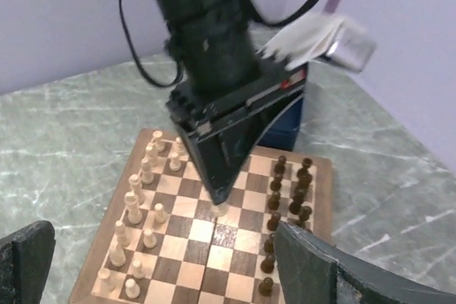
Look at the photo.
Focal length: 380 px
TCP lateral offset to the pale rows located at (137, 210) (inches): 1.8 to the left
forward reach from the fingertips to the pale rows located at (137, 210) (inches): 7.9
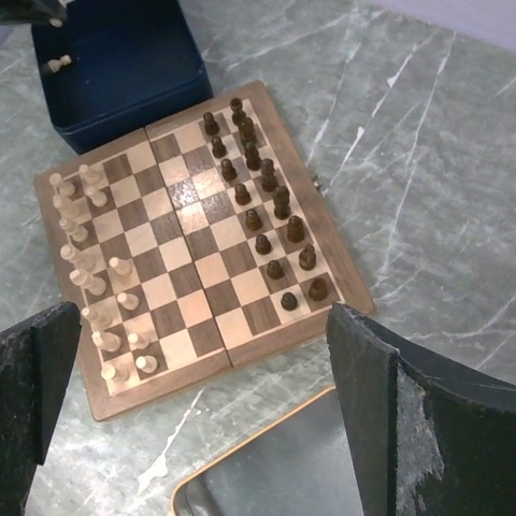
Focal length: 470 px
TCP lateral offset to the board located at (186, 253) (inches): 1.2 to the left
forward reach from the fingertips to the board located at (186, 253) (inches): 9.0
